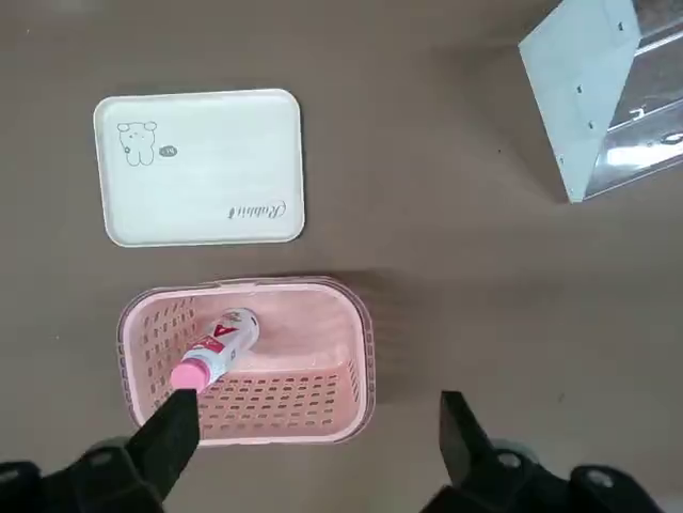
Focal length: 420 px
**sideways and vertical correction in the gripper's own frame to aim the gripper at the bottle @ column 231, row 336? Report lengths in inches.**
Go 6 inches to the left and 4 inches down.

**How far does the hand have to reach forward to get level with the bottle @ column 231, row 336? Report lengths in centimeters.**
The bottle @ column 231, row 336 is 37 centimeters ahead.

